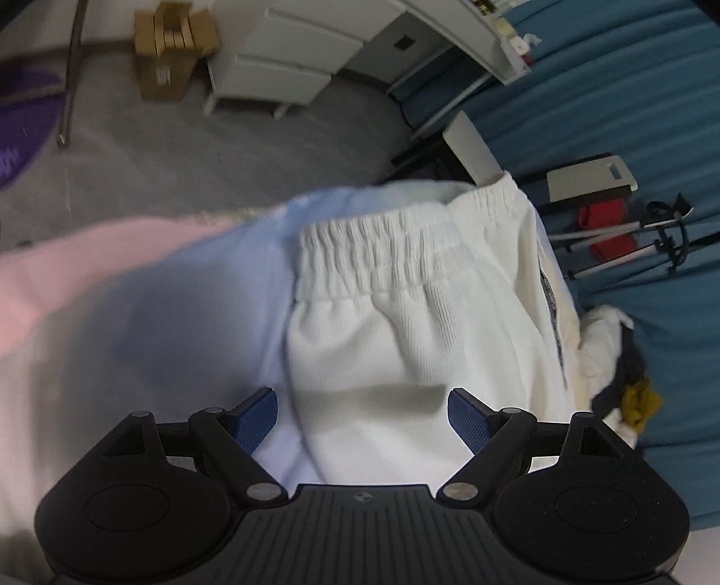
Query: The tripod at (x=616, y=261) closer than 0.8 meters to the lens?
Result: nope
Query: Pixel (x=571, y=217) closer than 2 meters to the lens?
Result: yep
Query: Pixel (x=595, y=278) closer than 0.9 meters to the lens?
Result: nope
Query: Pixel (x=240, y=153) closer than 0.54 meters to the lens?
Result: nope
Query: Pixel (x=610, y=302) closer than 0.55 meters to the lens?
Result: nope
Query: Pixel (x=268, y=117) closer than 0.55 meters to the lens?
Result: nope
